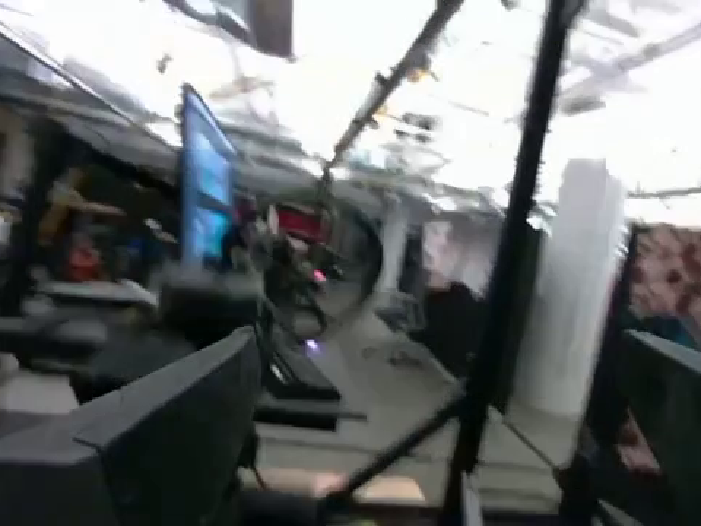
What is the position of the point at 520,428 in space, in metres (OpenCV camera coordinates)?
(1.326, 1.293, 3.549)

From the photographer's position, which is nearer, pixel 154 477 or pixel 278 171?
pixel 154 477

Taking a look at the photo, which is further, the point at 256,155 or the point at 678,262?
the point at 256,155

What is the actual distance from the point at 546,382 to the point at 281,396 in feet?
11.752

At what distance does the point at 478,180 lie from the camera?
4700 mm

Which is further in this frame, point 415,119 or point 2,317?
point 415,119

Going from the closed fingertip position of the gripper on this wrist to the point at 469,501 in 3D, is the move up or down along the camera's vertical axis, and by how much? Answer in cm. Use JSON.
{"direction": "down", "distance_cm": 34.1}

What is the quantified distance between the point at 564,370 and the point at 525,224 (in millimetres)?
3753

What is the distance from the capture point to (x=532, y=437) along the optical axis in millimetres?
3403

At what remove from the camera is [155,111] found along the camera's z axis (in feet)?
16.589

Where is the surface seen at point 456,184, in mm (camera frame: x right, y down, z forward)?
(1087, -799, 4760)

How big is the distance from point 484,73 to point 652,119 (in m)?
1.407

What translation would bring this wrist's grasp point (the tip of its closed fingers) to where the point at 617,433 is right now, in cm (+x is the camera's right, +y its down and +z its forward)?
(42.5, 26.6, 63.7)

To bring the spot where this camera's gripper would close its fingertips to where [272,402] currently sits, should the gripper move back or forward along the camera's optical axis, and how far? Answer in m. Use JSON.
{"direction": "forward", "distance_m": 0.920}

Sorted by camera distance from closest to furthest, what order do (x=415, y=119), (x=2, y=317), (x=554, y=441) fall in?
(x=2, y=317)
(x=554, y=441)
(x=415, y=119)

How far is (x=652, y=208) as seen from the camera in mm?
3774

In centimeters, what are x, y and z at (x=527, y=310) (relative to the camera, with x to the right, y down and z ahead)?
(163.3, 43.6, 420.3)

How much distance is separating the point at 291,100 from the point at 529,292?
291.0 centimetres

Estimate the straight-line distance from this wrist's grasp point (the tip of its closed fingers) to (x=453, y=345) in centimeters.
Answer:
463.7

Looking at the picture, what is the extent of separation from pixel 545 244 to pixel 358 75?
2.246 metres

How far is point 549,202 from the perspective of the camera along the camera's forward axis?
4127 mm

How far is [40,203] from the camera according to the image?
98.5 centimetres

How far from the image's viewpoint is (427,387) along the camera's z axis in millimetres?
4115

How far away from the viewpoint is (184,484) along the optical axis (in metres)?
0.078

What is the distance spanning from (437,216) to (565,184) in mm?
1320

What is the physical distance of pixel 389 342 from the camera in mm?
5114

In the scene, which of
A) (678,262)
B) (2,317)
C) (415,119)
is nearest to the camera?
(2,317)
